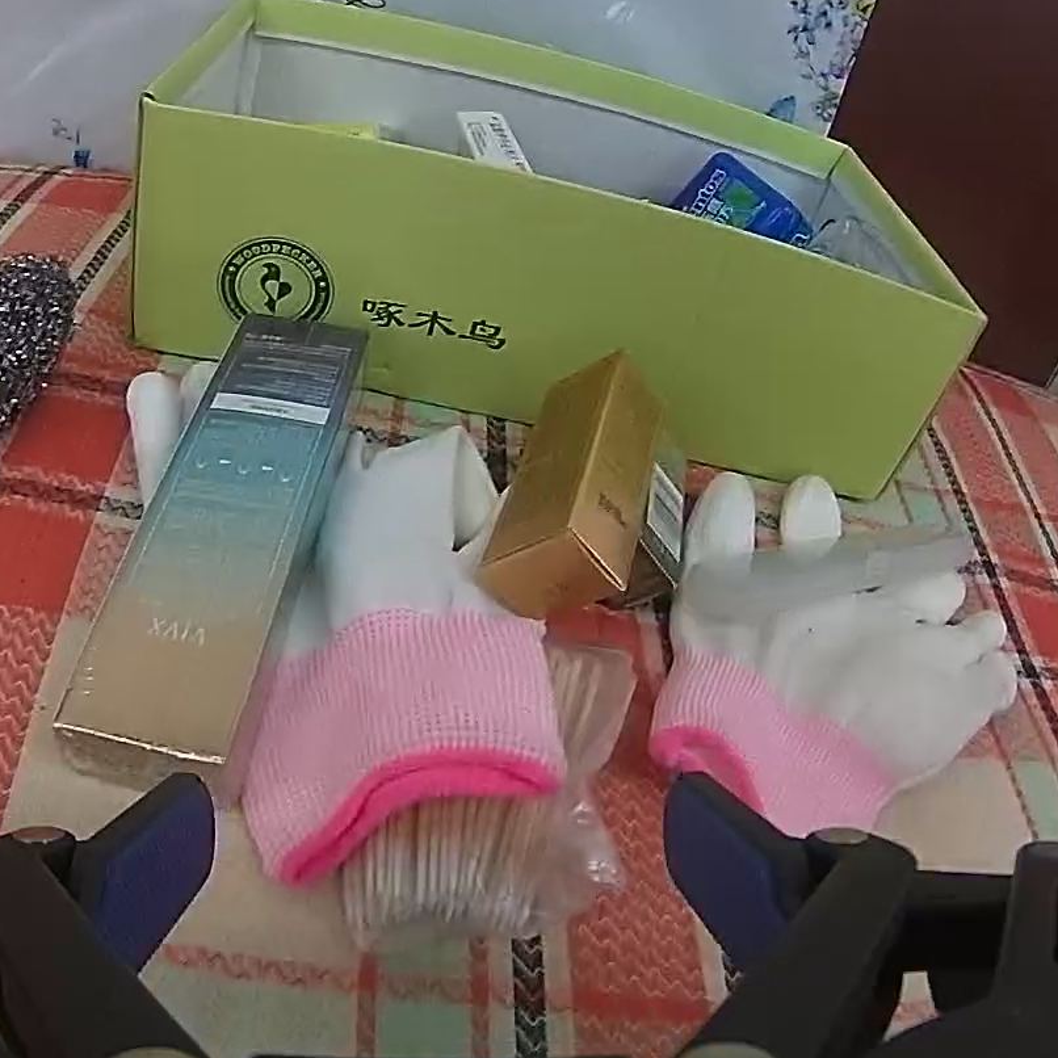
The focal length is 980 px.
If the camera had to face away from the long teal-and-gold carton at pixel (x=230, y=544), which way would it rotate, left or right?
right

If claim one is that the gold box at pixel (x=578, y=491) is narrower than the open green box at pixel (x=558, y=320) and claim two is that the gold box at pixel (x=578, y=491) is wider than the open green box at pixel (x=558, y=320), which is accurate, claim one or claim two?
claim one

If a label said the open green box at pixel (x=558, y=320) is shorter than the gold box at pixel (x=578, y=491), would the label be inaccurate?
yes

